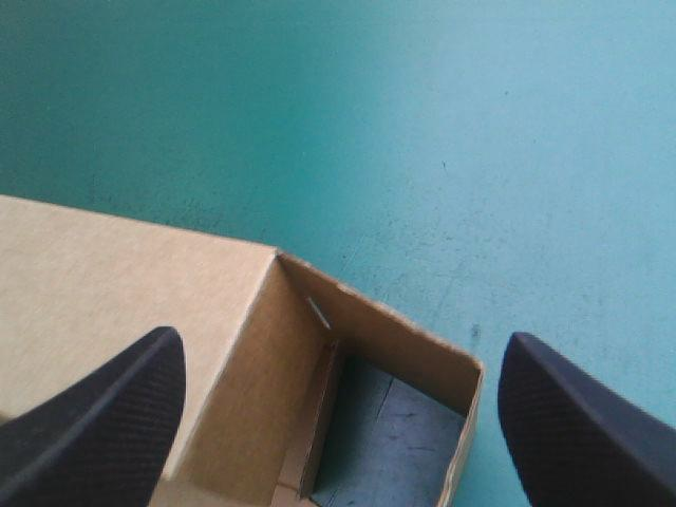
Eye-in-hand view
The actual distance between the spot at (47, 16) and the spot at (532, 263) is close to 63.6 cm.
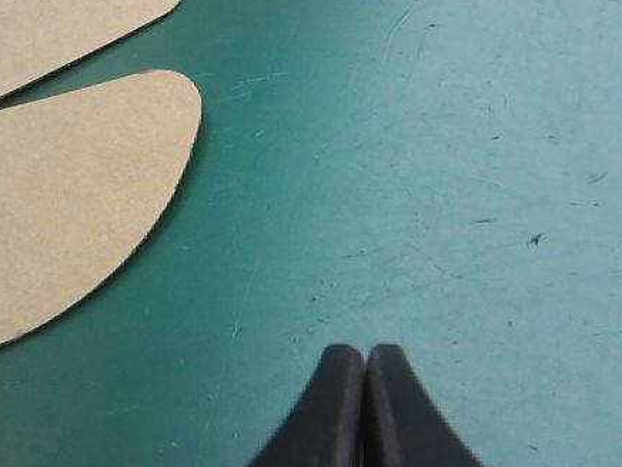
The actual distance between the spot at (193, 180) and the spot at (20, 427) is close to 10.2 cm.
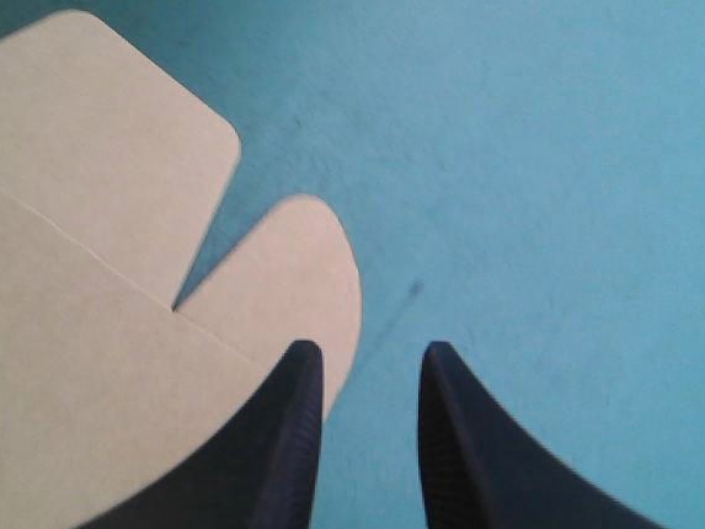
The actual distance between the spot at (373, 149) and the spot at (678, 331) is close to 21.7 cm.
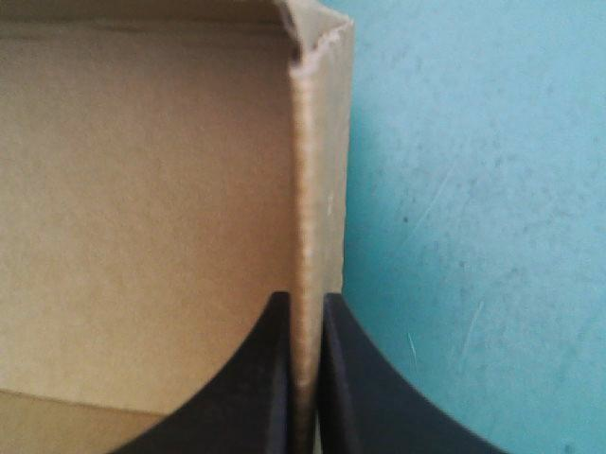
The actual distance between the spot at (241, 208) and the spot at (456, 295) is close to 10.3 cm.
